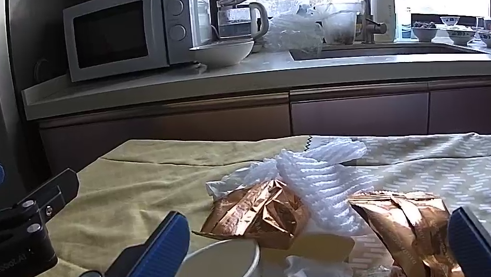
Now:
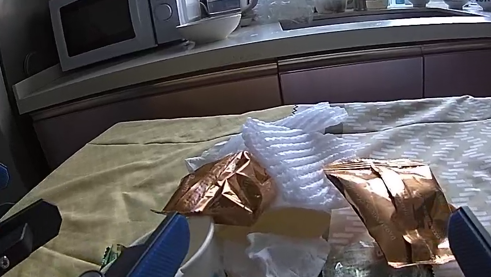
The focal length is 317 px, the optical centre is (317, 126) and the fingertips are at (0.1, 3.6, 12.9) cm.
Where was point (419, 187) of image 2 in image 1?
[435, 217]
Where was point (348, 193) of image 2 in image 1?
[372, 222]
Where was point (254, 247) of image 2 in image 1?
[292, 268]
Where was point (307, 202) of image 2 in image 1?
[338, 229]
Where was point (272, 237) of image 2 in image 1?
[305, 260]
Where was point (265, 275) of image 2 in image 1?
out of view
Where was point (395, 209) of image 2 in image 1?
[415, 237]
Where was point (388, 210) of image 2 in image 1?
[408, 237]
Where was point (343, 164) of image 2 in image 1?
[365, 195]
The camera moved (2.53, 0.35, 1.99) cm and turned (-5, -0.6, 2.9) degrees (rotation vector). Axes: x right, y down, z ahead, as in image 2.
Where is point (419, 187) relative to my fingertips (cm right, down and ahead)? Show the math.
Same point in image 1: (435, 217)
Lens distortion: too large to triangulate
Depth by eye ≈ 21.3 cm
Right of the camera ≈ 7.2 cm
Down from the camera ≈ 4.3 cm
Offset = (right, down, depth) - fingertips = (7.2, 4.3, 21.3) - (0.1, 3.6, 12.9) = (7.1, 0.7, 8.4) cm
Is that point where the fingertips would close? no
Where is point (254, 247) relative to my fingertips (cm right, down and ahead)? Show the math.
Same point in image 1: (292, 268)
Lens distortion: large, but it has little effect on this depth
Corrected for the turn = (292, 268) rotated by (5, 0.6, -2.9) degrees = (302, 237)
Disparity in x = 302 - 254 = 48 px
Pixels from centre = 302 - 317 = -15 px
Depth = (focal length × move right - pixels from centre × move ahead) / disparity = (317 × 2.53 - (-15) × 1.99) / 48 = (802.01 - (-29.85)) / 48 = 831.86 / 48 = 17.3 cm
Right of the camera ≈ -3.7 cm
Down from the camera ≈ 7.0 cm
Offset = (right, down, depth) - fingertips = (-3.7, 7.0, 17.3) - (0.1, 3.6, 12.9) = (-3.8, 3.4, 4.4) cm
Is that point where the fingertips would close? no
